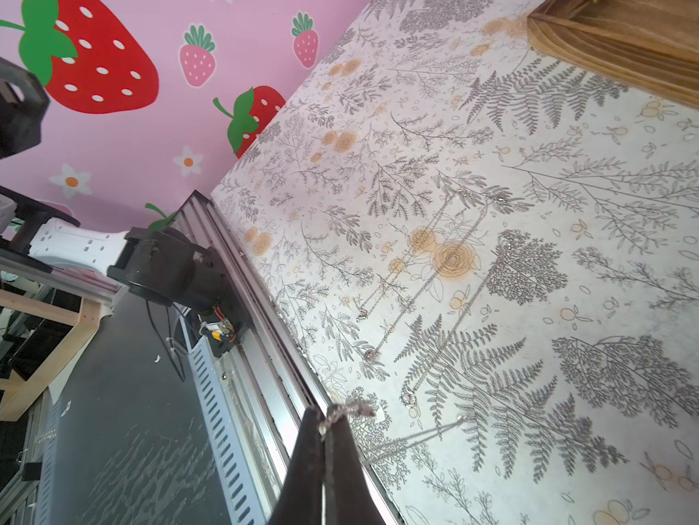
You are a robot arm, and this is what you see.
Find which of point (669, 119) and point (230, 17) lies farther from the camera.
point (230, 17)
From where the camera sits, does point (325, 322) lie nearer than point (20, 303)?
yep
Need depth of point (331, 62) from the camera. [cm]
~59.3 centimeters
Point (307, 452) and point (669, 119): distance? [cm]
~37.7 centimeters
what's the real distance point (230, 17) to point (331, 62)
[cm]
~20.8 centimeters
From where this photo was taken, how far away is point (307, 452)? [cm]
~7.4 centimeters
